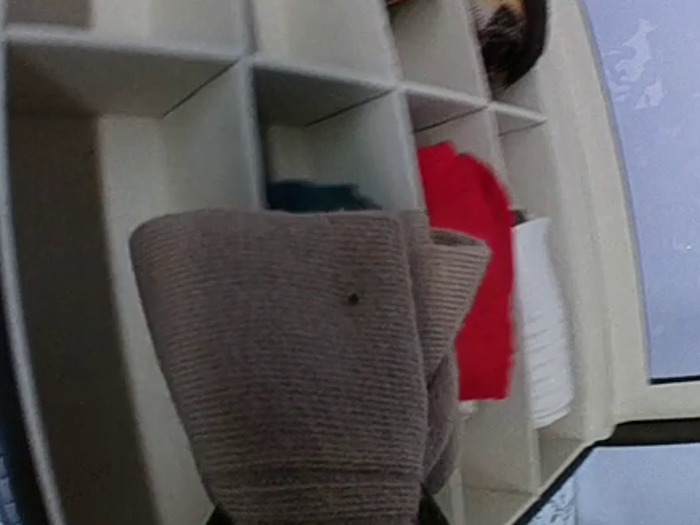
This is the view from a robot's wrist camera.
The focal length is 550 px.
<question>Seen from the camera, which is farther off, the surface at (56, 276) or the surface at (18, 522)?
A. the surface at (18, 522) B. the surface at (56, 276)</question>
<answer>B</answer>
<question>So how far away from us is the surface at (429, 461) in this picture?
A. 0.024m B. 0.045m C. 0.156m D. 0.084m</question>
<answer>D</answer>
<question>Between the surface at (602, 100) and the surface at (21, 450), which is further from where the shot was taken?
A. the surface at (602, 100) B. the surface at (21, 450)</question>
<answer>A</answer>
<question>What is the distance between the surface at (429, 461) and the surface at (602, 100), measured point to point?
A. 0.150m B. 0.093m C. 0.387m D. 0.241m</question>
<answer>D</answer>
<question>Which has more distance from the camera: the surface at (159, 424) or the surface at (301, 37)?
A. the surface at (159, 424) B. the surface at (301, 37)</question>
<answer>B</answer>
